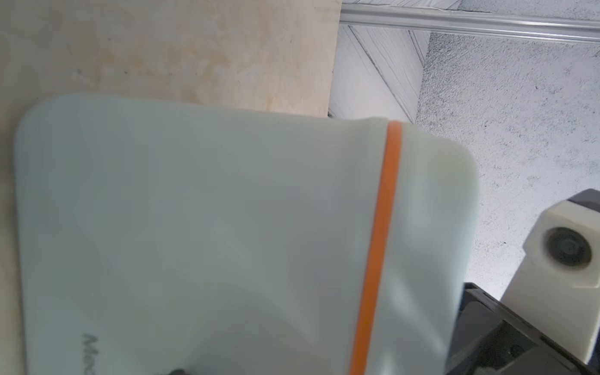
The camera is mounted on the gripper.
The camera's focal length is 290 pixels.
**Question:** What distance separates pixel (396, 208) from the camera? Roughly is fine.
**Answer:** around 8 cm

